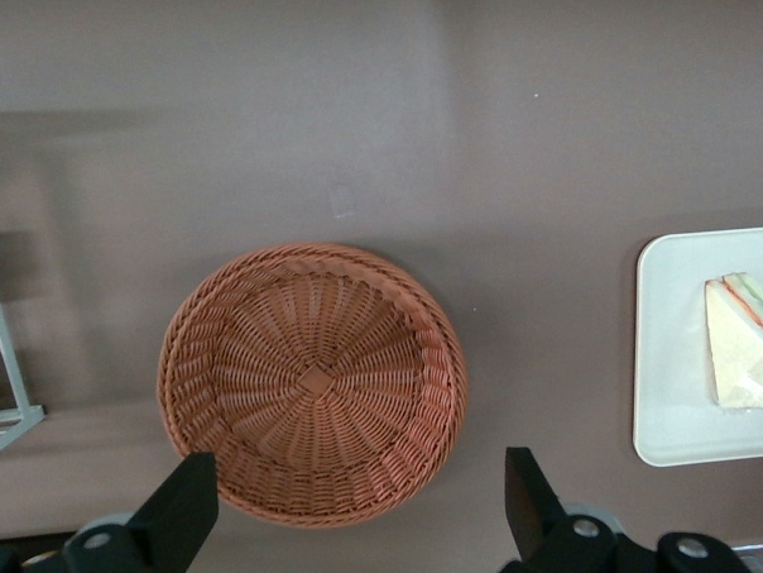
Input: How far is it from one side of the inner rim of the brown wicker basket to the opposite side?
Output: ~27.3 centimetres
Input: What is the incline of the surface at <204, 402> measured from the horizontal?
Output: ~52°
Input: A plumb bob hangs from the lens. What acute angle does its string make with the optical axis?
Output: ~12°
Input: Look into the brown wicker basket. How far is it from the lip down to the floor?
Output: ~4.5 centimetres
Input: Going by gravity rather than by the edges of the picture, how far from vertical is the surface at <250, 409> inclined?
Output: ~89°
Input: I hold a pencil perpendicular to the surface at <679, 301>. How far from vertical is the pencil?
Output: ~1°
